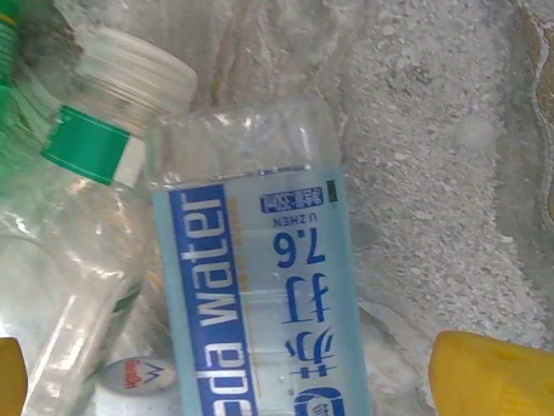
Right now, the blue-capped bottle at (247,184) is 5 centimetres from the gripper tips.
